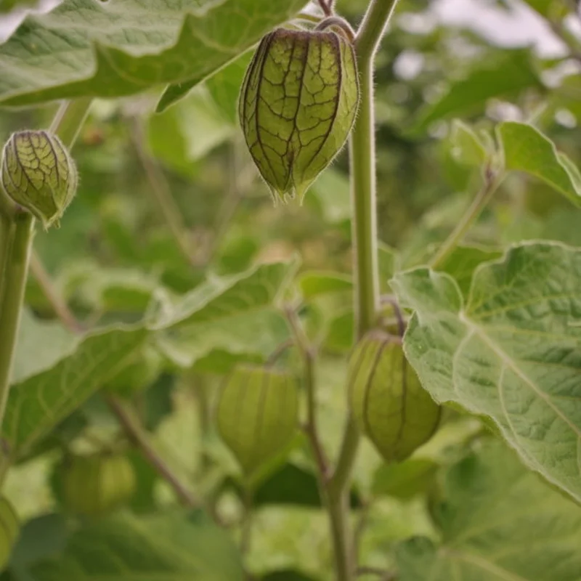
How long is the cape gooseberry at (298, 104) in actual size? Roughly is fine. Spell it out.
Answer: Four centimetres.
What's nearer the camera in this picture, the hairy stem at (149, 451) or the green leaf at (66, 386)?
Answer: The green leaf.
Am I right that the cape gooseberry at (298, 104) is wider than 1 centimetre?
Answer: Yes.
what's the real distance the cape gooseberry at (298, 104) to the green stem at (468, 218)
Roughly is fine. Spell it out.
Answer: Nine centimetres.
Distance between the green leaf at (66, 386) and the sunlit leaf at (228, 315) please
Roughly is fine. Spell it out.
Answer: Six centimetres.
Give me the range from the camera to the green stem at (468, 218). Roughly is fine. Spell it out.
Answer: Thirty-three centimetres.
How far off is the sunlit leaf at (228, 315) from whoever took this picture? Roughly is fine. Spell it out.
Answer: Thirty-six centimetres.
